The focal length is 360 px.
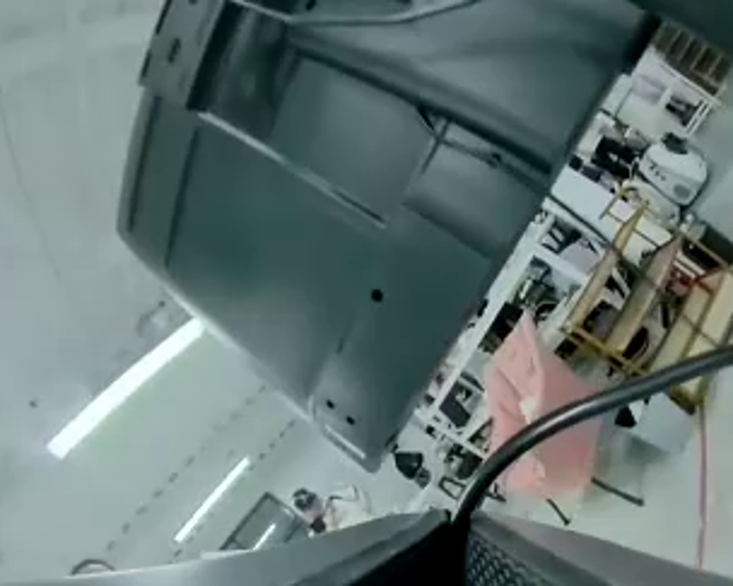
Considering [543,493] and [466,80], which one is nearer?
[466,80]

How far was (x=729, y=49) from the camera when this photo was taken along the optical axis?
12.3 centimetres

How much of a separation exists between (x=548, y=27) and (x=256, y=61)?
0.34 m

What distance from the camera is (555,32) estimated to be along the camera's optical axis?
0.22 meters

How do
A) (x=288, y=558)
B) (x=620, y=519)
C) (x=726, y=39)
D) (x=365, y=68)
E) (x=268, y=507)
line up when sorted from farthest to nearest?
(x=268, y=507)
(x=620, y=519)
(x=365, y=68)
(x=726, y=39)
(x=288, y=558)

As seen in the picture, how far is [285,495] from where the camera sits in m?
4.83

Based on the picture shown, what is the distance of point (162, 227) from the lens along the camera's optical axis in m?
0.57

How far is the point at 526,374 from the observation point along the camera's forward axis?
1.77m

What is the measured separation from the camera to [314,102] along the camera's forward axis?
0.38 m

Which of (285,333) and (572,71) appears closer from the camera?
(572,71)

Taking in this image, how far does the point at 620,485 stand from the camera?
1299 mm

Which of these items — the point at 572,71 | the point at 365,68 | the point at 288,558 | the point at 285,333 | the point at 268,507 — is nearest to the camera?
the point at 288,558

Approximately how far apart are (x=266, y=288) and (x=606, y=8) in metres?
0.44

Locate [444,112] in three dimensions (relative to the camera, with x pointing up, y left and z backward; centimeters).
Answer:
(15.8, -6.2, -29.7)

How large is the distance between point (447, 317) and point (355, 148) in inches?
7.62

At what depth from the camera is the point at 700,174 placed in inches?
62.14

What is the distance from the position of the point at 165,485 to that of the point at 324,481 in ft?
7.57

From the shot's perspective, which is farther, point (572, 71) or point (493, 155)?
point (493, 155)

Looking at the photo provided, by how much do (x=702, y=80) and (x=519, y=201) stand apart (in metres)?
4.03

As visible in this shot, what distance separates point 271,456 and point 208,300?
5393mm

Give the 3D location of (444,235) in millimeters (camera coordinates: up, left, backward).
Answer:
(50, -65, -303)

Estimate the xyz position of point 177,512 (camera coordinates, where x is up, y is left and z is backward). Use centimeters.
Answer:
(-238.9, 226.8, -369.2)

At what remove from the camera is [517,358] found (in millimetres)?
1824
